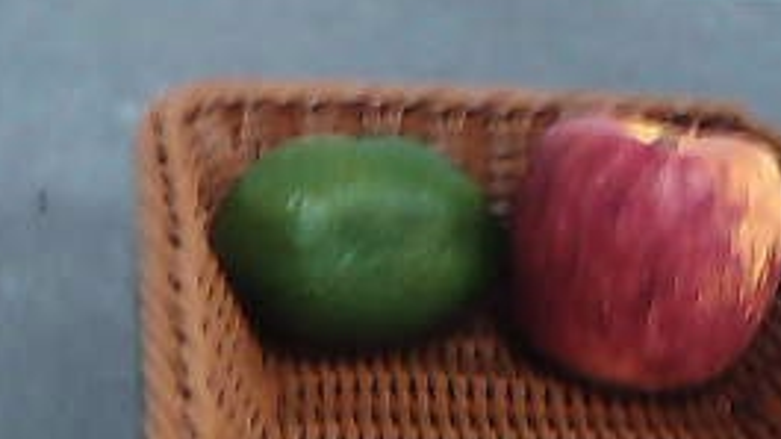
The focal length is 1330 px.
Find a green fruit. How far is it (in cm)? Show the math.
Location: (349, 240)
Edge pixels: (356, 139), (356, 343)
Size in the image = 343 - 139 = 204 px
Real size ≈ 5.6 cm
Distance = focal length · real size / size in the image = 1330 · 5.6 / 204 = 36.5 cm
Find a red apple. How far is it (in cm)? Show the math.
Location: (649, 225)
Edge pixels: (515, 234), (780, 276)
Size in the image = √((780 - 515)² + (276 - 234)²) = 268 px
Real size ≈ 6.8 cm
Distance = focal length · real size / size in the image = 1330 · 6.8 / 268 = 33.7 cm
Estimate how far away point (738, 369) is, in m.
0.376
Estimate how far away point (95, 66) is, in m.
0.591
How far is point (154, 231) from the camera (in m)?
0.324
